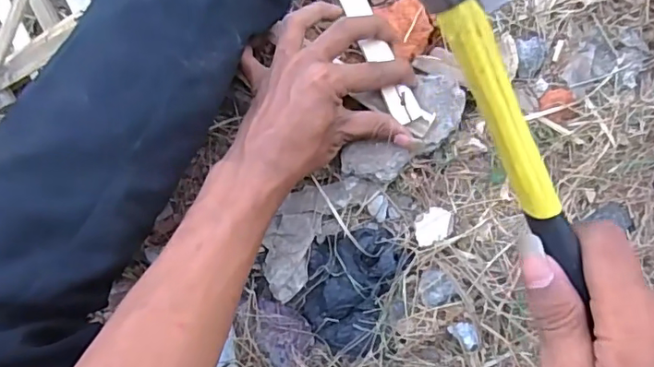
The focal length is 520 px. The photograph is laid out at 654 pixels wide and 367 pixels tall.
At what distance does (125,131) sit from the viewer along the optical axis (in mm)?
335

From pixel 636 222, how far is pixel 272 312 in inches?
11.12

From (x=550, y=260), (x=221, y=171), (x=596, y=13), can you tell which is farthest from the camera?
(x=596, y=13)

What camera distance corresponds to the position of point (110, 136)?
1.090 feet

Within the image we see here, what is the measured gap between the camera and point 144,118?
1.119 ft

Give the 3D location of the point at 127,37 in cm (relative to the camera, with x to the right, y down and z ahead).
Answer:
(-13.2, -9.7, 34.8)

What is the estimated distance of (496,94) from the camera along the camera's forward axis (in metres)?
0.204

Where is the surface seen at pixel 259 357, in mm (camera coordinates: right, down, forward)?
(-56, 144, 432)

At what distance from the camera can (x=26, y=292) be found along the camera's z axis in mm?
310

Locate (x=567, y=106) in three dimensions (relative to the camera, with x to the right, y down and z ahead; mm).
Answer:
(175, -56, 381)

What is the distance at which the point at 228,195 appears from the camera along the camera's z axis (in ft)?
1.084

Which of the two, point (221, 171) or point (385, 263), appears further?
point (385, 263)

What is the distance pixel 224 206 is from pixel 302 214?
0.109 m

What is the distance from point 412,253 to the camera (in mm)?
396

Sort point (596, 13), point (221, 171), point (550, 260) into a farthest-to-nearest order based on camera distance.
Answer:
point (596, 13) > point (221, 171) > point (550, 260)

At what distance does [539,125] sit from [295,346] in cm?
25.7

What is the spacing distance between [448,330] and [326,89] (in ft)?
0.647

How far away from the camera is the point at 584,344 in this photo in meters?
0.213

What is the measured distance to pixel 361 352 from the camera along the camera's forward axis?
40.5cm

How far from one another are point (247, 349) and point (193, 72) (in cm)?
22.9

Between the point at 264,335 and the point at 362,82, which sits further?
the point at 264,335

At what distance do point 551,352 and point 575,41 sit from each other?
268 millimetres

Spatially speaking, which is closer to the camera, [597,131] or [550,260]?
[550,260]
